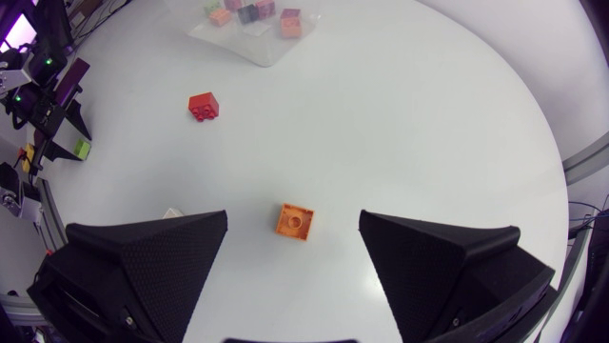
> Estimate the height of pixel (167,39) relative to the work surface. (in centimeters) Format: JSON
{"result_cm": 0.0}
